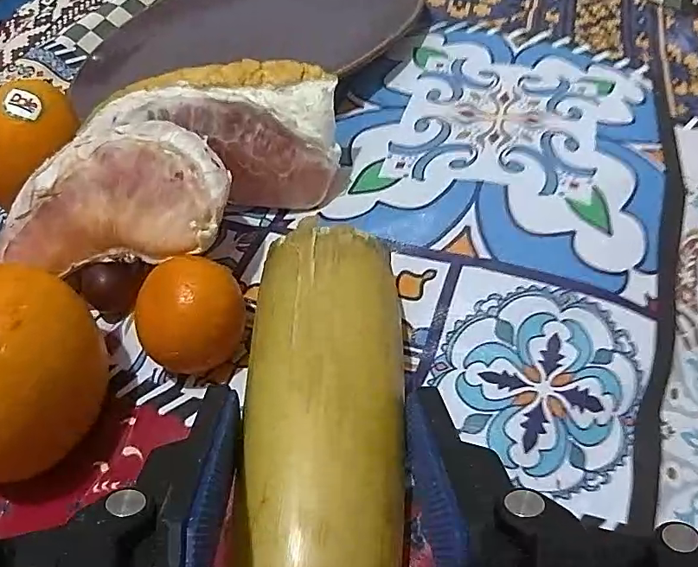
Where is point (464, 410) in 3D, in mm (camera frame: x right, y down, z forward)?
(29, 32, 131)

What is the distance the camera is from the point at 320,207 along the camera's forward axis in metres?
0.18

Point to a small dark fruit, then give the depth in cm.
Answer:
[111, 283], 16.5 cm

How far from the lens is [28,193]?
0.527 feet

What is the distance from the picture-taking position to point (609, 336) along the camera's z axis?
0.14 m

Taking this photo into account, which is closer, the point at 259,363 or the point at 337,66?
the point at 259,363

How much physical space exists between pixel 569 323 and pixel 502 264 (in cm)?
2.6

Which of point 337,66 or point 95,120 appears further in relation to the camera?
point 337,66

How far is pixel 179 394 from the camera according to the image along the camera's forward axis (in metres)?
0.15

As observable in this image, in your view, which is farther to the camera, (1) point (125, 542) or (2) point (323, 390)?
(2) point (323, 390)

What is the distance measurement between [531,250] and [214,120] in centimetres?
10.6

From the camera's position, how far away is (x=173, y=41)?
0.27 meters

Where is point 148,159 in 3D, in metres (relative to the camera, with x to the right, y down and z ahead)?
(-0.060, -0.037, 0.150)

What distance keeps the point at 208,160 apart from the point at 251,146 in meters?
0.02

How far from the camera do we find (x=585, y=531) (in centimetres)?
7.0

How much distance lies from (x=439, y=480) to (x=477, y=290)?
72mm

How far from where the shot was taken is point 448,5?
0.25 m

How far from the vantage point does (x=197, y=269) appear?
141 mm
